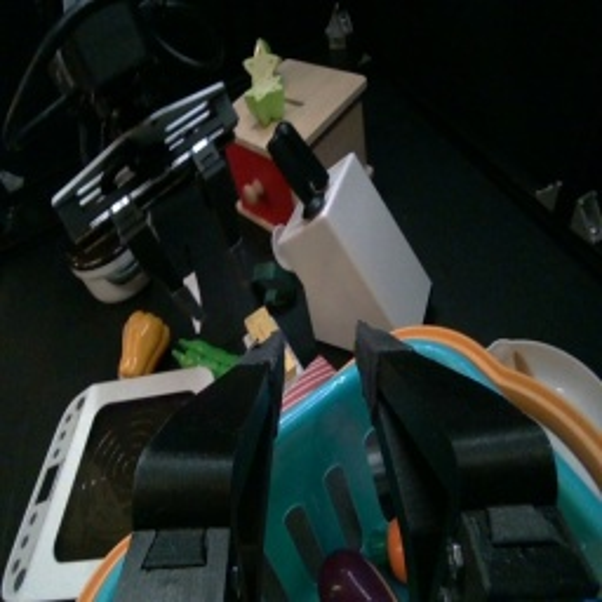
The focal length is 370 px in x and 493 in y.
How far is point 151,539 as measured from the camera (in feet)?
0.233

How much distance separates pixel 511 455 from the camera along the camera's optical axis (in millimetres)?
71

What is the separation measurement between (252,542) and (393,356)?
0.187 ft

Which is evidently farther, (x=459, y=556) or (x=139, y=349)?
(x=139, y=349)

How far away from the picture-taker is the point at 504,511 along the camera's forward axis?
0.070m

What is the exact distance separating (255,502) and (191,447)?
3.8 cm

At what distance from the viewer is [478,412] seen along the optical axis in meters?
0.082

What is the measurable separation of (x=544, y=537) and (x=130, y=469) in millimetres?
356

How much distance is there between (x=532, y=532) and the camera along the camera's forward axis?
6.9 cm

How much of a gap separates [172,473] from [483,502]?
61mm

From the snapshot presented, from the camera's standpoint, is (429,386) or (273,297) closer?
(429,386)

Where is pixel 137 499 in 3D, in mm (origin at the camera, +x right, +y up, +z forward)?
(-32, -29, 72)

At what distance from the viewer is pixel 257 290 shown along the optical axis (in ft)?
1.630

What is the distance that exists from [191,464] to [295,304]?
1.308 feet

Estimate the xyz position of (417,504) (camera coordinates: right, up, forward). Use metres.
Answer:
(0.033, -0.044, 0.105)

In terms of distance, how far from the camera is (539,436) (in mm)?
73

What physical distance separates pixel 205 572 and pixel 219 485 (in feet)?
0.037

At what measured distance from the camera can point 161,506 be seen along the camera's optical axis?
7.2 centimetres

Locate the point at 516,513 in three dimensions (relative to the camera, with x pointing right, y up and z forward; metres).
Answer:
(0.041, -0.031, 0.070)

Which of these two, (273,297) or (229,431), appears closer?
(229,431)

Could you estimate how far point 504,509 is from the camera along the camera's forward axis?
7.0 centimetres
